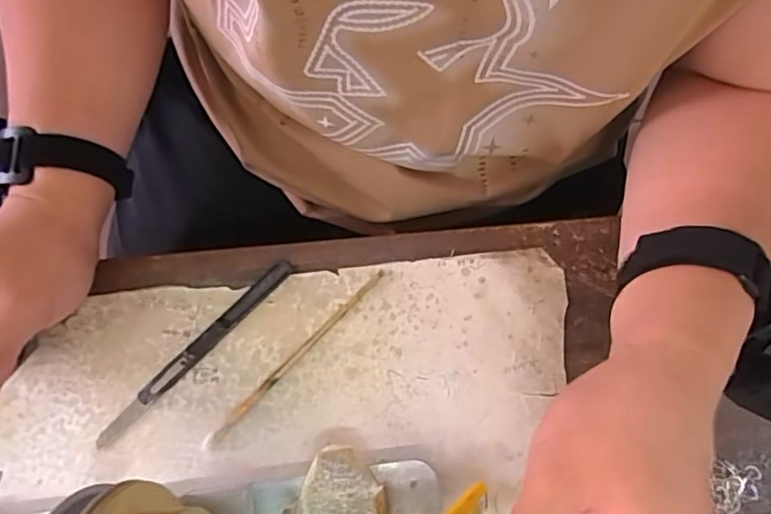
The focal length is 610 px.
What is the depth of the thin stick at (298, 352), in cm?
39.8
